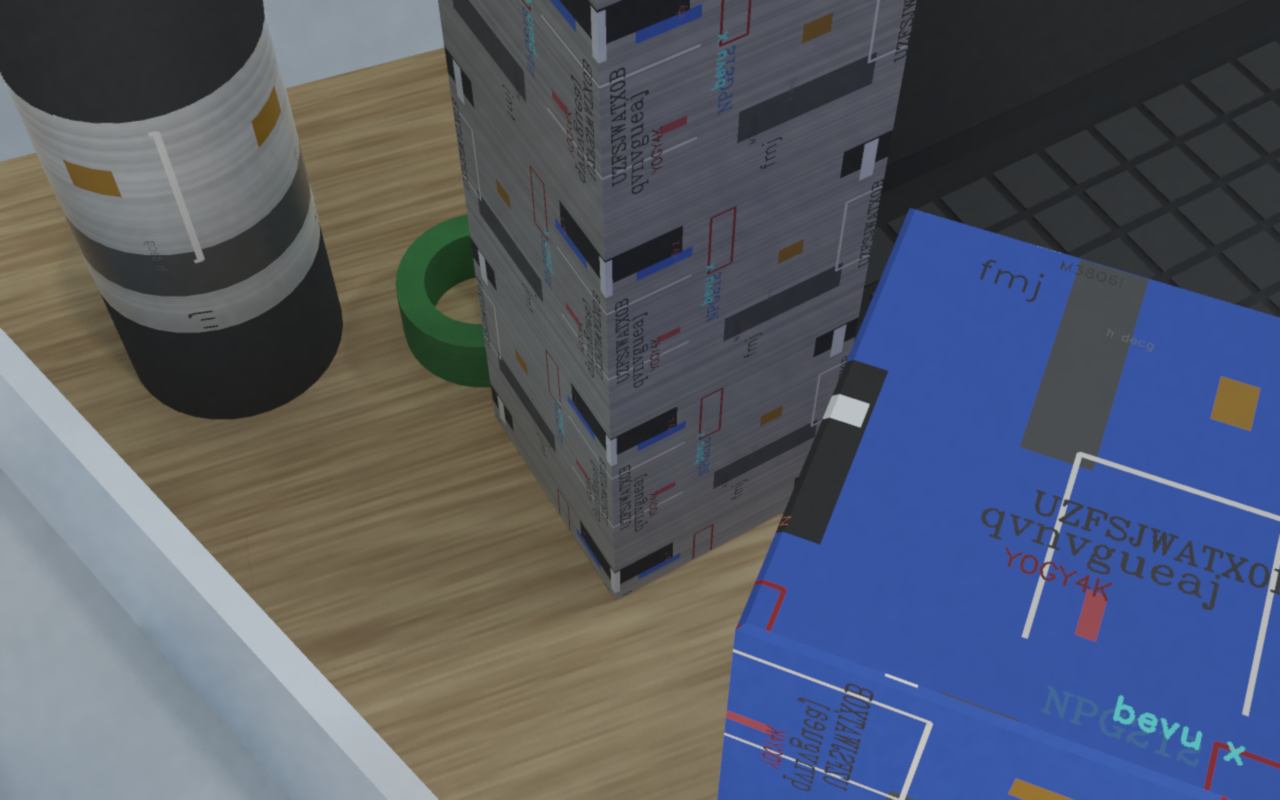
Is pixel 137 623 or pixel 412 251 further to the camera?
pixel 412 251

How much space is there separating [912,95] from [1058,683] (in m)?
0.320

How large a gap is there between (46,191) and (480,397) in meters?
0.156

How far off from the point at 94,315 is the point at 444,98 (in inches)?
5.05

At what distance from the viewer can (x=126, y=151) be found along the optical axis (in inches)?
13.83

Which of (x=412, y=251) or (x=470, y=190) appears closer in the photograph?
(x=470, y=190)

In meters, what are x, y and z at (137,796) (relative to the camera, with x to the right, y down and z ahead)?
(-0.118, 0.093, 0.375)

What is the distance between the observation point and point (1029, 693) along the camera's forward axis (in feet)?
0.515

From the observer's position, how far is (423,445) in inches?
17.09

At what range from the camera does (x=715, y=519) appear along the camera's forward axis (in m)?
0.403

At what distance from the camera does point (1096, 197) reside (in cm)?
46.7

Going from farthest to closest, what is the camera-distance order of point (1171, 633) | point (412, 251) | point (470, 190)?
point (412, 251) → point (470, 190) → point (1171, 633)

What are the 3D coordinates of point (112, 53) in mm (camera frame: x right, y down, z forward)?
(-108, -71, 328)

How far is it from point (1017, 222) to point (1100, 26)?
68 mm

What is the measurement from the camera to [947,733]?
162 mm

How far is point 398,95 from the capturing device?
50.9cm

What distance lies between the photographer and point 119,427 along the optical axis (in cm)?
43.8

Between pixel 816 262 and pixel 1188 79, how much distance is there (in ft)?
0.721

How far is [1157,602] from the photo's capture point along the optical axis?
0.534ft

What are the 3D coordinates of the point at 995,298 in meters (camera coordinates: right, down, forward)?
(0.041, -0.012, 0.185)

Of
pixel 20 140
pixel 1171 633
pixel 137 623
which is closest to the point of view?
pixel 1171 633

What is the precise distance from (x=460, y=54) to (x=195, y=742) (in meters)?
0.178
